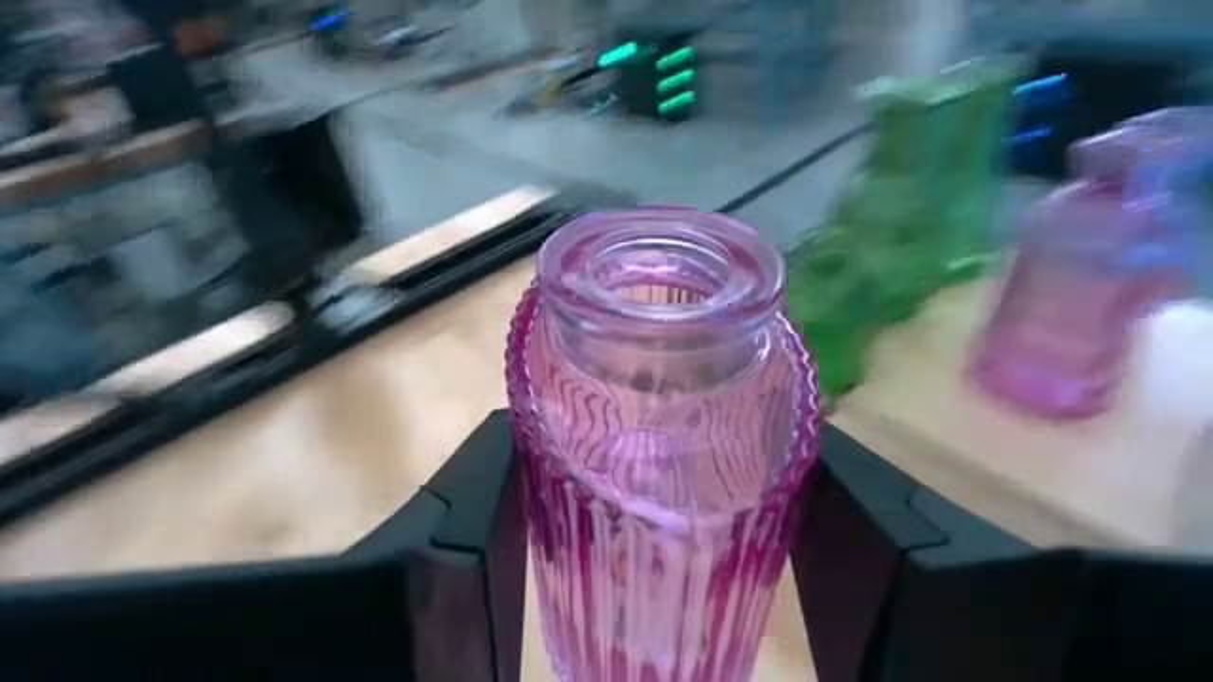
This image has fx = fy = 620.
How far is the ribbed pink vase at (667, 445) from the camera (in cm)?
8.5
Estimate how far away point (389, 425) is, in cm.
58.4
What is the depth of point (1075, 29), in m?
2.444
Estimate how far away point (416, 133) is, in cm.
388.8
